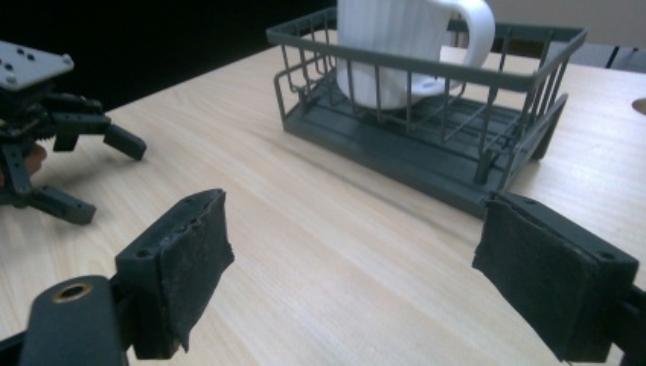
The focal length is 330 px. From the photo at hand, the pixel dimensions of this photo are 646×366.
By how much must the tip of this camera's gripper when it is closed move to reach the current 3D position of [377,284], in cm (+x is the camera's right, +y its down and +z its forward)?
(2.5, 5.6, 9.1)

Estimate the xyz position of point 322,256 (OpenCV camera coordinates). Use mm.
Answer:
(0, 50, 225)

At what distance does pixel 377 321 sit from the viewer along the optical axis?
0.608 ft

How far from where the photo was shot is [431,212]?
245mm

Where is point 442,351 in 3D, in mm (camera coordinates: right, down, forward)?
(62, 87, 169)

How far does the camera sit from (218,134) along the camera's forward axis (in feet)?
1.24

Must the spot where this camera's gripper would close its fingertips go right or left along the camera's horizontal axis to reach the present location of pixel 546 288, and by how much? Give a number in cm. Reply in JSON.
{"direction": "right", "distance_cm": 4.1}

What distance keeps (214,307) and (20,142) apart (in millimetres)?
219

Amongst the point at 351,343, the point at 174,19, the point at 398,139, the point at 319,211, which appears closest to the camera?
the point at 351,343

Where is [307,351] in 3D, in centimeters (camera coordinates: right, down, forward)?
(-0.8, 9.0, 17.6)

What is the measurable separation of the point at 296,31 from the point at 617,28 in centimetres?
151.6

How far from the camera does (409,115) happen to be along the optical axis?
23.5 cm

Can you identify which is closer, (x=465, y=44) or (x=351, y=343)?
(x=351, y=343)

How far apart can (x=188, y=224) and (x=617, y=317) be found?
0.295 feet

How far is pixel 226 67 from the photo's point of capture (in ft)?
1.83

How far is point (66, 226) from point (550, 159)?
414 millimetres

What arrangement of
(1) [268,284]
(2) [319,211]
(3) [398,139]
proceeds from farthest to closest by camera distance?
1. (3) [398,139]
2. (2) [319,211]
3. (1) [268,284]

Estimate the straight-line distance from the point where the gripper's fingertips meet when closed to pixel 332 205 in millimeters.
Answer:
151

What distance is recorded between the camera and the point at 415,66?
207 millimetres

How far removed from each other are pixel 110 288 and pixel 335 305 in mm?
153

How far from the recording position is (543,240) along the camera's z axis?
0.242ft

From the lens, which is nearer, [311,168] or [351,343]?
[351,343]

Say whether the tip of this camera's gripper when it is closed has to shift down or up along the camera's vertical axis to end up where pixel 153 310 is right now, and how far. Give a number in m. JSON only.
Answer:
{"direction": "down", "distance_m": 0.018}

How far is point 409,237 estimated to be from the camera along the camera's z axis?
0.23m

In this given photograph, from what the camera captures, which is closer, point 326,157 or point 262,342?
point 262,342

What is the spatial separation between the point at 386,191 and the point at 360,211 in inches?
1.20

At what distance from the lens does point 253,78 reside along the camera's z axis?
501 millimetres
